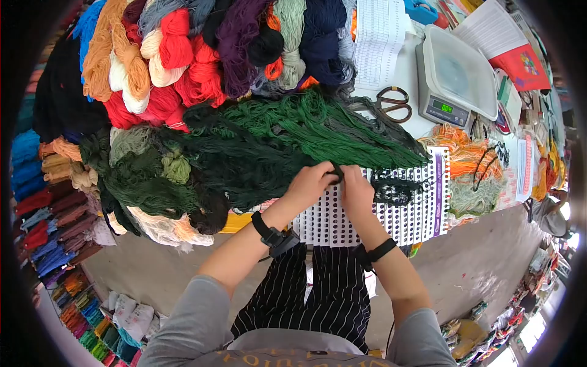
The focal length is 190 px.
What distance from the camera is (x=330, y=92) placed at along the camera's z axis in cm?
40.2

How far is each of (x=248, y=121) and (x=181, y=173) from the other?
235mm

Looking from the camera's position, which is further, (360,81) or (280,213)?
(360,81)

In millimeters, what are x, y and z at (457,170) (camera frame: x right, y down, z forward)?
(458, -45, 388)

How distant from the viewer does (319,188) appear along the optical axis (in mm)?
384

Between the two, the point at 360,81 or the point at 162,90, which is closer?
the point at 162,90

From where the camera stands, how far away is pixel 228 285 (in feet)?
0.979

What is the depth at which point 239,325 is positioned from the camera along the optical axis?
0.416 m

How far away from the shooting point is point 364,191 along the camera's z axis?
1.268ft

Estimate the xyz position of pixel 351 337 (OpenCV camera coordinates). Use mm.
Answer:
(149, 410, 370)

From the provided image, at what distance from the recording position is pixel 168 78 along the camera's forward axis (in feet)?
0.721

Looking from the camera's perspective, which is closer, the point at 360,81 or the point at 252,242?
the point at 252,242

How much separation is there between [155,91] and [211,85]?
0.131 m

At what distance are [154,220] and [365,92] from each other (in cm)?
65.1

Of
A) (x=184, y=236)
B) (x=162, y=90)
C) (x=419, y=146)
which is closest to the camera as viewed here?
(x=162, y=90)

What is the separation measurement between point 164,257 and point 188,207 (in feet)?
4.595

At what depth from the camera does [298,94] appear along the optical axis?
0.369 metres

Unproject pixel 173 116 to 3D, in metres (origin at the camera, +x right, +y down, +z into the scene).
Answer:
(-0.270, -0.152, 0.330)

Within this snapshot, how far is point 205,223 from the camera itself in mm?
483

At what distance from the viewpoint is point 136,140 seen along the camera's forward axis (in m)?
0.345

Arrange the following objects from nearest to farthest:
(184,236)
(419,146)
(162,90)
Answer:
(162,90) < (419,146) < (184,236)

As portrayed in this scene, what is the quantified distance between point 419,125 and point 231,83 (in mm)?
477

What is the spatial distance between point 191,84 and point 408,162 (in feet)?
1.671
